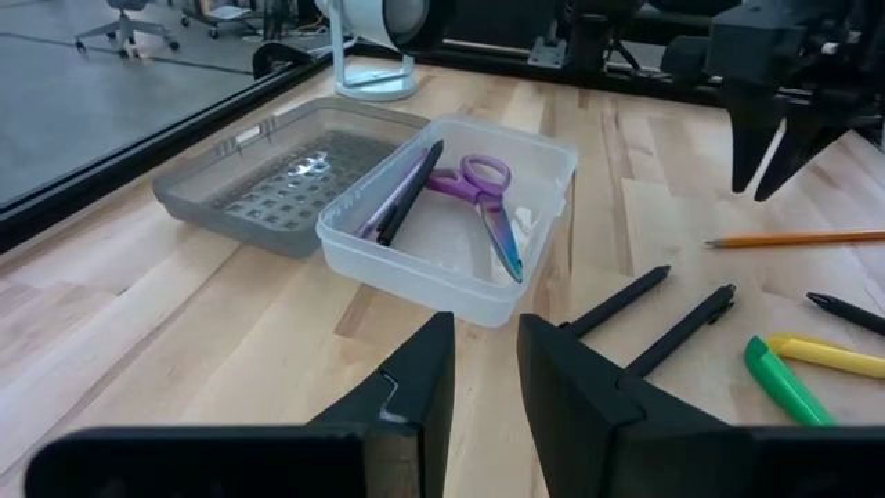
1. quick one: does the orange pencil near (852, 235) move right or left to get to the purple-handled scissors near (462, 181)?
Left
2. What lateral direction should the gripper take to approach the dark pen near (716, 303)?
Right
